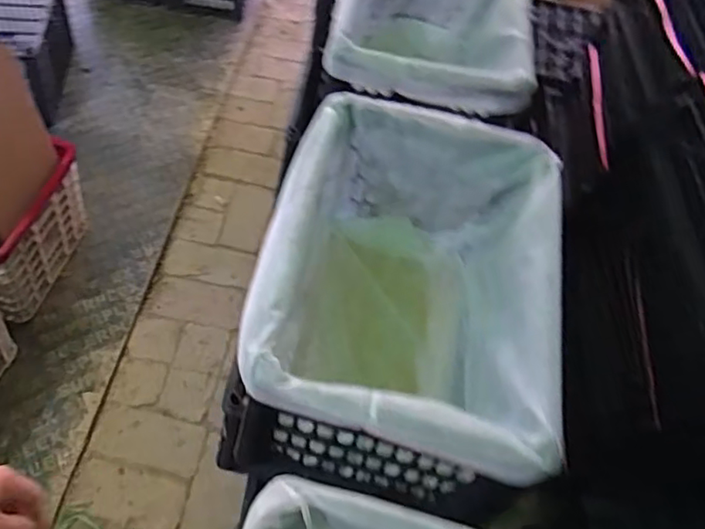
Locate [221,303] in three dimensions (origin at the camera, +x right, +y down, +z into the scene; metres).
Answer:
(-0.326, 0.094, 1.477)

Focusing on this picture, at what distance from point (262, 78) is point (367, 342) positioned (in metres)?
1.35

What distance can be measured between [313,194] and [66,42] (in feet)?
4.99

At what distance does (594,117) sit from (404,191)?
688 mm

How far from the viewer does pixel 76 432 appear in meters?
1.24

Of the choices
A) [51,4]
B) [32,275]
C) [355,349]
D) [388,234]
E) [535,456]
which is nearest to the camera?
[535,456]

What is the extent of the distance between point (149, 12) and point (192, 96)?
49.2 cm

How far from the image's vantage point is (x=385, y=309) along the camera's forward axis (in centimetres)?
92.5

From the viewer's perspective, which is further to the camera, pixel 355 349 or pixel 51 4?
pixel 51 4

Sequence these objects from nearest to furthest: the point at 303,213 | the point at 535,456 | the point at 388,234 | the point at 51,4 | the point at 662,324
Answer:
the point at 535,456, the point at 303,213, the point at 388,234, the point at 662,324, the point at 51,4

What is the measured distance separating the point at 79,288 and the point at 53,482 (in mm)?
456

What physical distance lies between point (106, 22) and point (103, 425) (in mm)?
1447

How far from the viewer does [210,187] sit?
66.21 inches

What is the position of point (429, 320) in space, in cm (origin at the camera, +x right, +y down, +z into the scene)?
(10.6, 7.9, 90.9)

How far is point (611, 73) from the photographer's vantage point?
144.3cm

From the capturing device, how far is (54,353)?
4.360ft

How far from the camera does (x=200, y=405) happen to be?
133.2cm

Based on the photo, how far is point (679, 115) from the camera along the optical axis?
1.14 metres

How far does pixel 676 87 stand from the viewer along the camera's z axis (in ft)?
3.80

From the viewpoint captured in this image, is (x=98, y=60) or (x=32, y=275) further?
(x=98, y=60)

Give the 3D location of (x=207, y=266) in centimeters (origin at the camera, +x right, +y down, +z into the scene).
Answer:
(-37.8, 0.4, 154.4)

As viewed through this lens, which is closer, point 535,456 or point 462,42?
point 535,456

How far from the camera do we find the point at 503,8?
1.09m
